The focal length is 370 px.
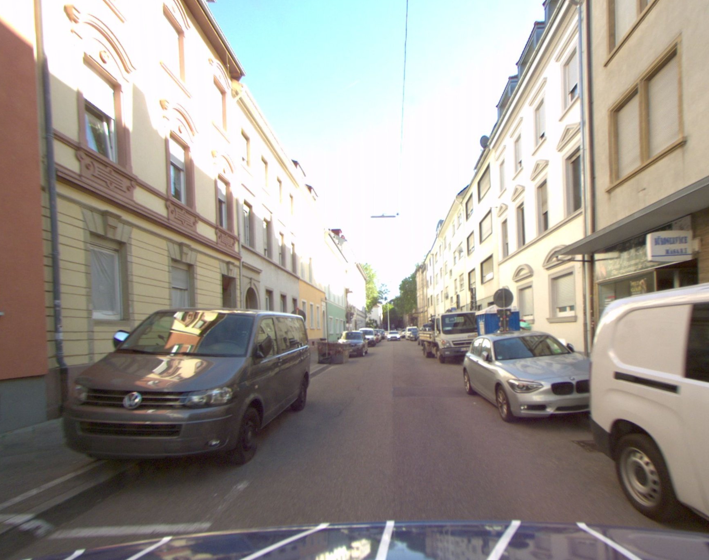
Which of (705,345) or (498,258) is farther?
(498,258)

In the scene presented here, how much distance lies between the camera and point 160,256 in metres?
10.2

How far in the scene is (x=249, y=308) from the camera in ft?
54.2

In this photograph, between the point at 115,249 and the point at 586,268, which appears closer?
the point at 115,249

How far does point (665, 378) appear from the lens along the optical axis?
91.3 inches

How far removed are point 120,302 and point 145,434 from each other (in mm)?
5978

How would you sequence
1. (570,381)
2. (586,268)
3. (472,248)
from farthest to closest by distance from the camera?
(472,248), (586,268), (570,381)

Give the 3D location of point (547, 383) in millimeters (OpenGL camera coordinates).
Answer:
(2869, -1529, -5096)

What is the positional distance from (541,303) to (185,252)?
42.5 feet

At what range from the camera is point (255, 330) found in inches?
207

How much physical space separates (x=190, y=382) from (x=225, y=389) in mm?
695

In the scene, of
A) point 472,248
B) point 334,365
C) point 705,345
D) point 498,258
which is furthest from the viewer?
point 472,248

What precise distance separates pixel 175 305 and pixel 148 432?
26.0ft

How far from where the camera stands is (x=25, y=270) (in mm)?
6482

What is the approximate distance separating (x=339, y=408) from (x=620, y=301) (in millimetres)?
8830

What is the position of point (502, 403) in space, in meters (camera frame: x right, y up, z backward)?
(2.38, -1.97, -5.55)

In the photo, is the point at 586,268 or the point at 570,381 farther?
the point at 586,268

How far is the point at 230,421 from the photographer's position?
4034 mm

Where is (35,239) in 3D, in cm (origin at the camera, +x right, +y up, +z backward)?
(-518, 59, -681)

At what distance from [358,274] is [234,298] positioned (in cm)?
5003

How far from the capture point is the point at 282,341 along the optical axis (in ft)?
20.4

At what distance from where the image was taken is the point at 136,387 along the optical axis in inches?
158

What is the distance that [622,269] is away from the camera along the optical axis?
911 cm
